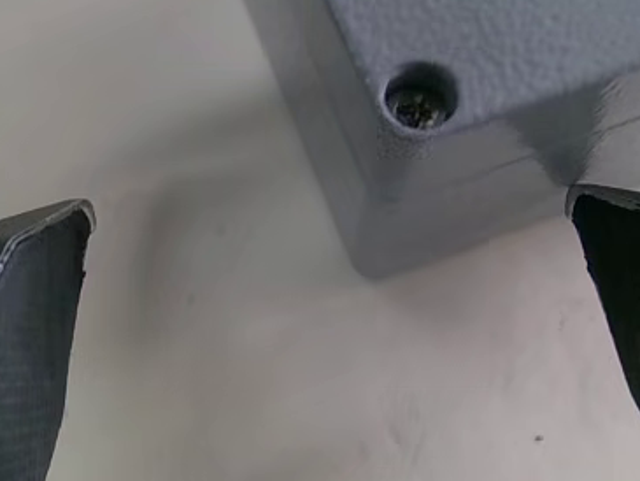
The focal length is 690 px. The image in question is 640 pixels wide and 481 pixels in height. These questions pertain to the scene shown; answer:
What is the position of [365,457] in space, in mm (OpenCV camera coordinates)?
(7, 33, 110)

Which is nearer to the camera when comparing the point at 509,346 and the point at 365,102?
the point at 365,102

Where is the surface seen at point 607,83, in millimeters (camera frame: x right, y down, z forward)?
(27, -15, 66)

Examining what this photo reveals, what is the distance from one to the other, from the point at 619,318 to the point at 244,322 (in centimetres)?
5.6

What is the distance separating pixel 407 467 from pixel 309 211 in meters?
0.044

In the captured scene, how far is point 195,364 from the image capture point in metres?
0.110

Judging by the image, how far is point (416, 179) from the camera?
0.073m

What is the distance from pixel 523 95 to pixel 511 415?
0.062m

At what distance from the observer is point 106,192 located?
0.120 m

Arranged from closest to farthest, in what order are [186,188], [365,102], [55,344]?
[365,102]
[55,344]
[186,188]

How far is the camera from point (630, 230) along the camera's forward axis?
0.293 ft

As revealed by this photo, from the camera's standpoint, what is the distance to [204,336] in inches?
4.44

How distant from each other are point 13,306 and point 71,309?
0.096ft

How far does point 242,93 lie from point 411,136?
0.069m

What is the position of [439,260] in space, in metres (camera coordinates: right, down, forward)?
(0.019, 0.003, 0.116)

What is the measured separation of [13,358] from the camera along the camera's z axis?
0.238 ft

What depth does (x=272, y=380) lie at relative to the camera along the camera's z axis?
112mm

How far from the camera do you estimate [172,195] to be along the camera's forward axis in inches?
4.74

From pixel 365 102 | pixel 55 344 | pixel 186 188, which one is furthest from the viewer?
pixel 186 188

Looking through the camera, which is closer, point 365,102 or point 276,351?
point 365,102

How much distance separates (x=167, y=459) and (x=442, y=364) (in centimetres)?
4.5

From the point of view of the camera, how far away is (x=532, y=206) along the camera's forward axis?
103mm
